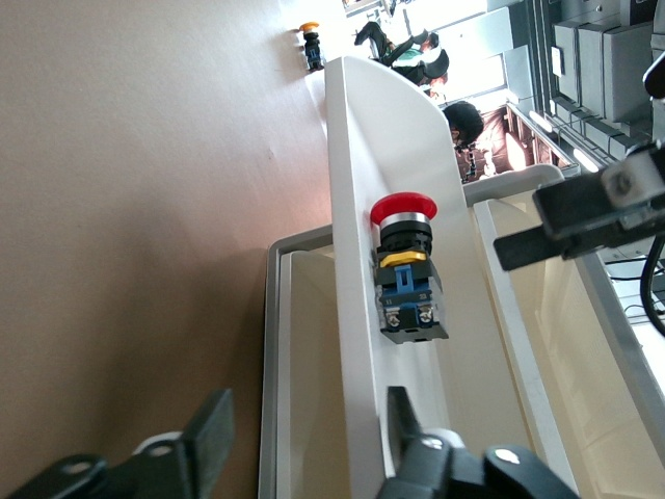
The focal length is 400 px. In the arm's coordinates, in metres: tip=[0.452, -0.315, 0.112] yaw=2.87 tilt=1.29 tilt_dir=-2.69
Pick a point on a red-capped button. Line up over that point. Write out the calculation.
Red-capped button: at (396, 203)
Where the gripper would land: (92, 430)
Gap right in the picture: about 0.014 m
Gap up in the picture: about 0.107 m
Picture right, in the arm's axes = (cos(yaw), sin(yaw)) = (cos(2.87), sin(2.87)) = (-0.963, 0.268)
Picture up, in the arm's axes = (-sin(yaw), cos(yaw)) = (-0.268, -0.963)
Move = gap right * picture right + gap up * picture up = 0.014 * (-0.963, 0.268) + 0.107 * (-0.268, -0.963) = (-0.042, -0.099) m
Target = tip + move = (0.452, -0.315) + (-0.042, -0.099) = (0.410, -0.414) m
Length of the move = sqrt((-0.042)^2 + (-0.099)^2) = 0.108 m
Lined up already (within 0.02 m)? 0.108 >= 0.02, so no
